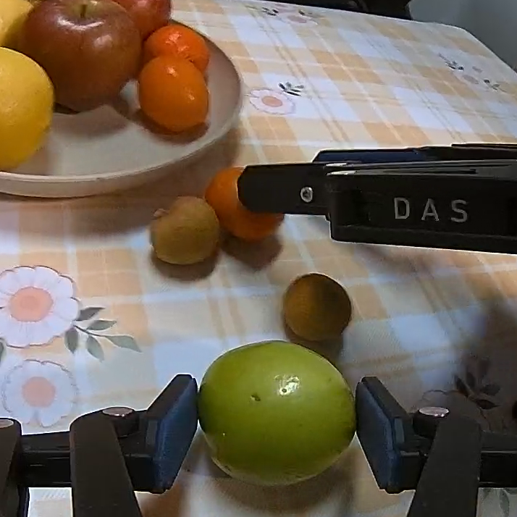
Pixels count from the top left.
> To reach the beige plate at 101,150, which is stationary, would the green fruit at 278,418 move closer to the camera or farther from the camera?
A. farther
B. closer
A.
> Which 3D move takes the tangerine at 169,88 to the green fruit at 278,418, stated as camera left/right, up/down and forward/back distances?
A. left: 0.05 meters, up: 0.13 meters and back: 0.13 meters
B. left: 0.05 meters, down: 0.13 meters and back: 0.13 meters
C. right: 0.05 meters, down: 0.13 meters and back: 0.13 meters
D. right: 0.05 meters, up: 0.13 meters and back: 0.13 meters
C.
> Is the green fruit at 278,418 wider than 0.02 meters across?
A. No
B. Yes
B.
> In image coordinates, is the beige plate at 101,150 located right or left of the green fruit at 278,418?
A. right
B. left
B.
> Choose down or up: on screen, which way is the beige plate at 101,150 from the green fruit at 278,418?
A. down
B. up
B.
